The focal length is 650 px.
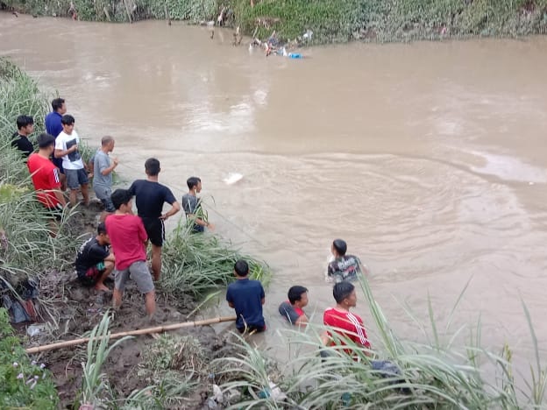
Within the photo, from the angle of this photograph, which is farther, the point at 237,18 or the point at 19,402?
the point at 237,18

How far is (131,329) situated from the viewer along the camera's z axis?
211 inches

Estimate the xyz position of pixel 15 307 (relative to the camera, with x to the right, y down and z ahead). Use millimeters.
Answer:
(-2137, 847, 5252)

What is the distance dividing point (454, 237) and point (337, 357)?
3.94 metres

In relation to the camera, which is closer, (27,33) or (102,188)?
(102,188)

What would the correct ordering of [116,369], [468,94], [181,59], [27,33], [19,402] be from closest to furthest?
[19,402] < [116,369] < [468,94] < [181,59] < [27,33]

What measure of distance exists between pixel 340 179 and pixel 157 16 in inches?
493

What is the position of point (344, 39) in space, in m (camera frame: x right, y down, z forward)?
(1.68, -3.97, 15.76)

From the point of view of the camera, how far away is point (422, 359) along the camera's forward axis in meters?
3.59

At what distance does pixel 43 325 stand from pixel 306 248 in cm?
305

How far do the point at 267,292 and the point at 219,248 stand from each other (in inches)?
26.3

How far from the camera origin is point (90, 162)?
8.37 m

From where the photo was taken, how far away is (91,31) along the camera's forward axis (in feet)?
60.3

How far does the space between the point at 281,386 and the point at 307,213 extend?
403 centimetres

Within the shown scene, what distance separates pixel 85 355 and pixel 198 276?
168 cm

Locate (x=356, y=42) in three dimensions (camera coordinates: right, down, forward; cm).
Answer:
(197, -390, 1574)

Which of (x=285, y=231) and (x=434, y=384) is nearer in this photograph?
(x=434, y=384)

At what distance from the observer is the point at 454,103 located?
1149cm

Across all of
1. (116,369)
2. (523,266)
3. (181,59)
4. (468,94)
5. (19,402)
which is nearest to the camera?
(19,402)

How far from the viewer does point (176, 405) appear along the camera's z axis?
4.34 metres

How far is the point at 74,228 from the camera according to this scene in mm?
7041

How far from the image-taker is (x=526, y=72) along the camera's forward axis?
1307cm

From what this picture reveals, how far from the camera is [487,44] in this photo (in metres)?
15.1
